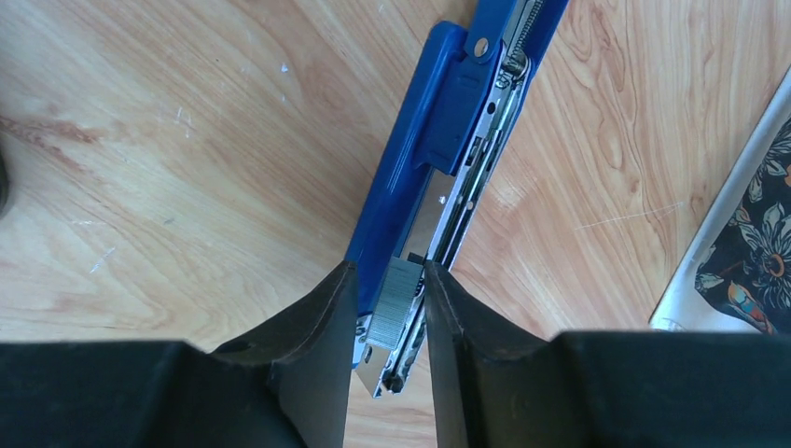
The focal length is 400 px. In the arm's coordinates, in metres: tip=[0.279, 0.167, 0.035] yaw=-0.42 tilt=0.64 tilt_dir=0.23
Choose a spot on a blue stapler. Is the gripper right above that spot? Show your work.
Blue stapler: at (478, 61)
Spot straight below the gripper: (375, 270)
Gap right in the image ≈ 0.037 m
Gap up in the image ≈ 0.070 m
Image right, in the arm's axes = (cos(yaw), sin(yaw)) = (cos(-0.42), sin(-0.42)) = (0.913, -0.408)
Image up, in the arm's axes = (-sin(yaw), cos(yaw)) = (0.408, 0.913)
Move = gap right × image right + gap up × image up = 0.037 × (0.913, -0.408) + 0.070 × (0.408, 0.913) = (0.062, 0.049) m
New position = tip + move = (0.279, 0.167) + (0.062, 0.049) = (0.341, 0.216) m
Length of the move = √(0.062² + 0.049²) = 0.079 m
Lined up (within 0.02 m)? 0.079 ≥ 0.02, so no
